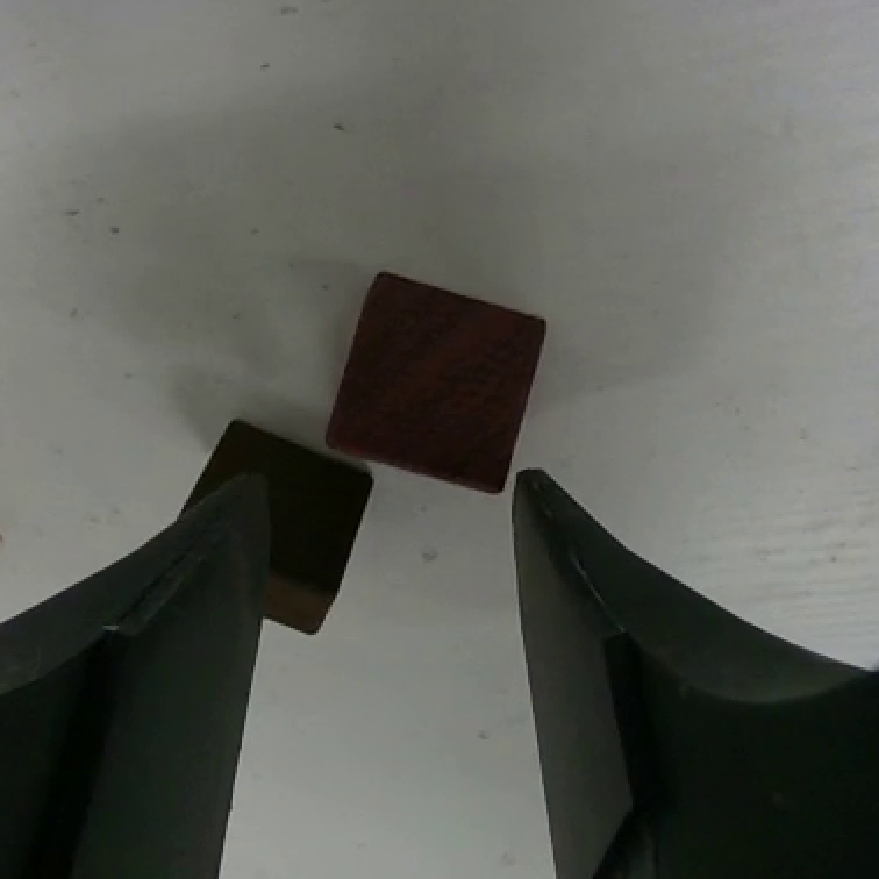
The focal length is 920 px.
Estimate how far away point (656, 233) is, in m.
0.137
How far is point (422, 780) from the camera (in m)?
0.239
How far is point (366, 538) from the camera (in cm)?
18.7
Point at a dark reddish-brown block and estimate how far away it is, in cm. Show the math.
Position in the image: (442, 366)
Opposite edges: (350, 358), (524, 409)
Size in pixels = √((524 - 350)² + (409 - 358)²) = 181 px
True size ≈ 2.9 cm
Distance from the camera = focal length × true size / size in pixels = 920 × 2.9 / 181 = 14.7 cm
